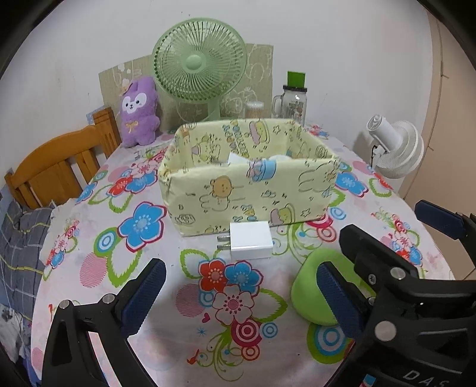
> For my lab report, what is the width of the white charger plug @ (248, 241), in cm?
I'd estimate 4.2 centimetres.
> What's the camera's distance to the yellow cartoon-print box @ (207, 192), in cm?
Depth: 17.4 centimetres.
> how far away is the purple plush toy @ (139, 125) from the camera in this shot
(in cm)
Looks like 43.5 centimetres.
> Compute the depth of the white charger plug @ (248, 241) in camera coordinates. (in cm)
I'd say 19.4 centimetres.
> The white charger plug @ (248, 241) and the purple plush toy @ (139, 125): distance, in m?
Close to 0.473 metres.
